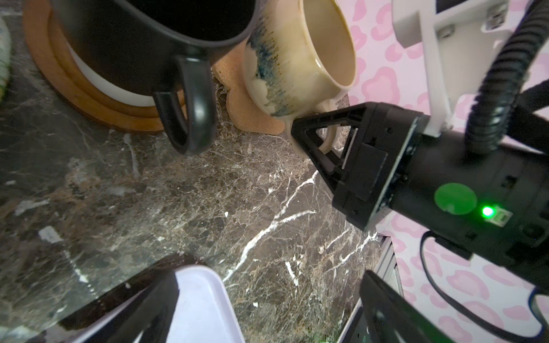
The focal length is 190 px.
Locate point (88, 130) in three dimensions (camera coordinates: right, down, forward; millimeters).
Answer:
(-125, -27, 134)

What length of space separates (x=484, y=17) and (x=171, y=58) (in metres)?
0.150

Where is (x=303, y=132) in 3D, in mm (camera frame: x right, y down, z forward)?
(33, -34, 177)

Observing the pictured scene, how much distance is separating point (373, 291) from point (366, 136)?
0.076 metres

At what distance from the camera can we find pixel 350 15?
44.3cm

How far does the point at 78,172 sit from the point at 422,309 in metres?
0.741

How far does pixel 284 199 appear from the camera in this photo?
0.845 feet

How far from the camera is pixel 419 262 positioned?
486 millimetres

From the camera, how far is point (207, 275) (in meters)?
0.167

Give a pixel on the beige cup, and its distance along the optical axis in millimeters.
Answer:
(296, 59), 142 millimeters

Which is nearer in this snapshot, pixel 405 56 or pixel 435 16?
pixel 435 16

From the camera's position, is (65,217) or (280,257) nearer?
(65,217)

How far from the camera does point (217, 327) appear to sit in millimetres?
176

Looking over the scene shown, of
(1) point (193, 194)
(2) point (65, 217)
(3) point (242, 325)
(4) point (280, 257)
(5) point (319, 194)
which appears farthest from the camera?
(5) point (319, 194)

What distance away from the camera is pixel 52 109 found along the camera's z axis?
0.404 feet

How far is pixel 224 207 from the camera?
19.8 cm

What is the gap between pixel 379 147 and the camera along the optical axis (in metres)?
0.104

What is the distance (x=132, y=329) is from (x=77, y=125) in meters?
0.133

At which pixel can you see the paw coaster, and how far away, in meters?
(246,103), 0.221 meters
